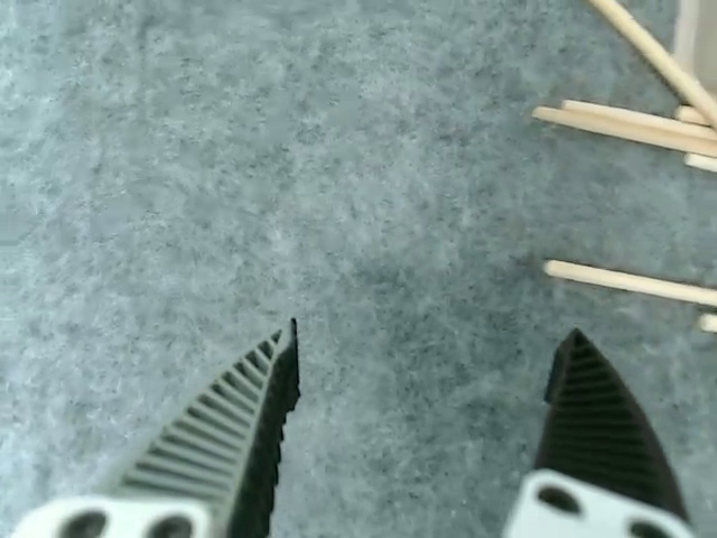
Input: Tell me the distance from the camera to the point at x=461, y=460. Report lengths in inches. Return JSON.
Output: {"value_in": 6.6}
Input: Tell me the distance between the point at x=461, y=460 and the point at x=621, y=492. Report lengths in inches. Return JSON.
Output: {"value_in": 3.7}
Input: Tell me if the point at x=621, y=492 is farther away than the point at x=29, y=183. Return JSON.
Output: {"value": false}
Input: Find out if the point at x=429, y=141 is farther than 9.3 inches from the camera
Return JSON.
Output: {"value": false}
Input: Checking: how far is the point at x=410, y=30 from my camera right now? Report lengths in inches. Return JSON.
Output: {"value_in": 6.5}
Input: What's the distance from my viewpoint to the point at x=625, y=269? Report lengths in inches. Return JSON.
Output: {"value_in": 6.6}
Input: From the camera, how far is the point at x=108, y=365? Report lengths in inches. Return JSON.
Output: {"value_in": 6.4}
Input: Estimate, in the real 3D scene, the distance from the point at x=625, y=269 to the point at x=108, y=365. Report lengths in inches. Return JSON.
Output: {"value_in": 6.7}
